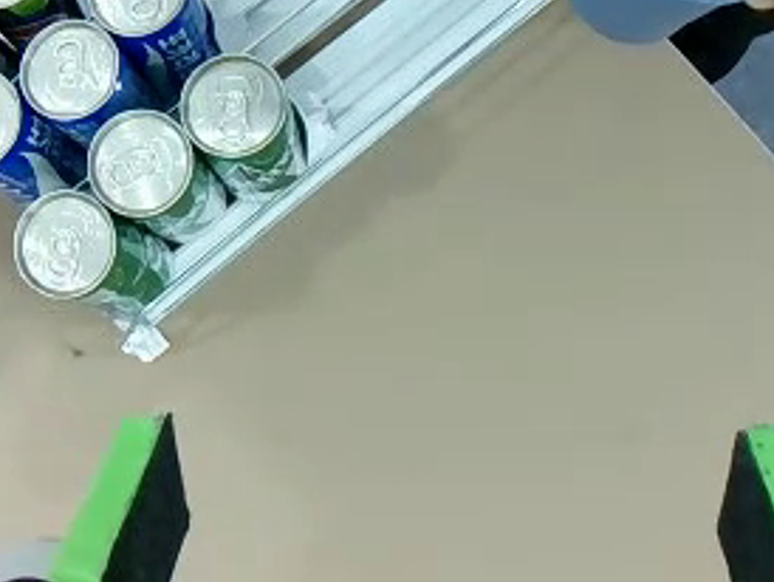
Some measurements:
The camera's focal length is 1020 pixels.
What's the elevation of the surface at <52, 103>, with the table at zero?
0.142m
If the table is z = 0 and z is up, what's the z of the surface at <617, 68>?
0.000m
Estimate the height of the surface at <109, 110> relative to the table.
0.128m
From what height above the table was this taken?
0.610m
